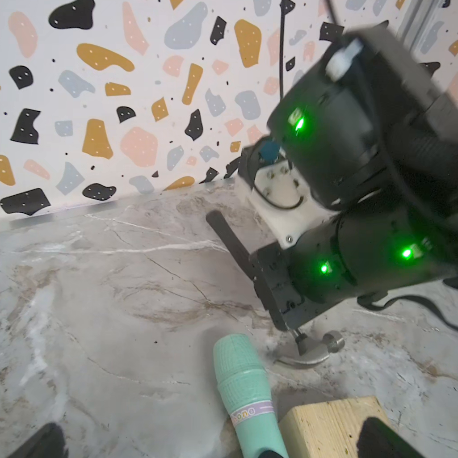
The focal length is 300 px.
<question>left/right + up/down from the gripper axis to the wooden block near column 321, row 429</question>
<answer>87 mm right and 127 mm down</answer>
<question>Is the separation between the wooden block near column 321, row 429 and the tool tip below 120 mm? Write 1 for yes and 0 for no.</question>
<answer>0</answer>
